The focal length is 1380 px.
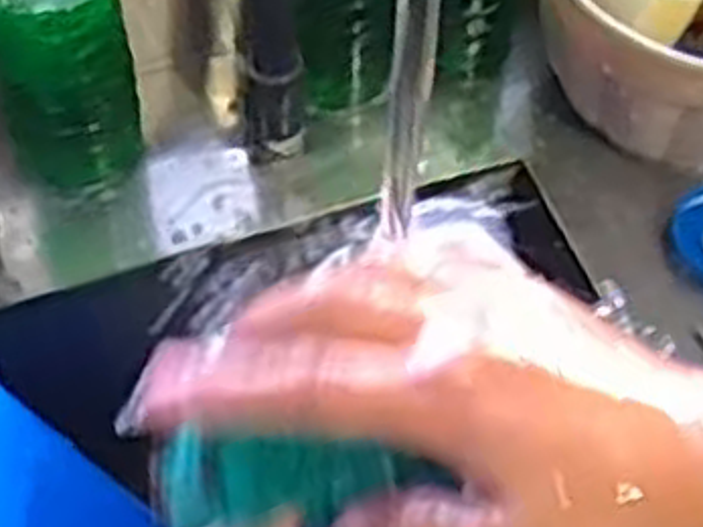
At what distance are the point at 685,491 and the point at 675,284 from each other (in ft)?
0.92

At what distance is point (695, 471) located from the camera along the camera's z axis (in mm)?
364

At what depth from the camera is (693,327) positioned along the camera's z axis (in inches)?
24.31

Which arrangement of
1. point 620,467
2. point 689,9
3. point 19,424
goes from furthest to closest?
1. point 689,9
2. point 19,424
3. point 620,467

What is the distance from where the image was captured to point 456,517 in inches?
14.34

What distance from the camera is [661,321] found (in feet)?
2.05

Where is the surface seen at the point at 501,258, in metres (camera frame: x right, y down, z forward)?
(0.046, -0.002, 0.422)

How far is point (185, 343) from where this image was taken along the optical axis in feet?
1.28

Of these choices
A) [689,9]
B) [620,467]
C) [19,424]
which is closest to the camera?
[620,467]

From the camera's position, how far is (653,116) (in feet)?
2.04

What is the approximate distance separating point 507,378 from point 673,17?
28.4cm

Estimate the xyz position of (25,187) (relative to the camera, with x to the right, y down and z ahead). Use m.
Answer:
(-0.152, -0.036, 0.658)

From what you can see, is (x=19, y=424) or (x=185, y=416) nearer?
(x=185, y=416)

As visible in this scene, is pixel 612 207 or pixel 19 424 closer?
pixel 19 424

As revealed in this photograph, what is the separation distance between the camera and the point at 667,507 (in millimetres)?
363

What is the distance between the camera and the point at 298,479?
1.279ft

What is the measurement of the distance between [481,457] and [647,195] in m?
0.32

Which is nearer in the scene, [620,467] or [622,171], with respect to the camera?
[620,467]

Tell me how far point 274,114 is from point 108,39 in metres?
0.09

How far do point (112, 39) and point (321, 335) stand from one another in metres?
0.27

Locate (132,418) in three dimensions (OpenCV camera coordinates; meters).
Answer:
(-0.059, 0.042, 0.384)

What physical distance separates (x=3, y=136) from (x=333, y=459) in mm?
325

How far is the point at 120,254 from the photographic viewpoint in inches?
26.98
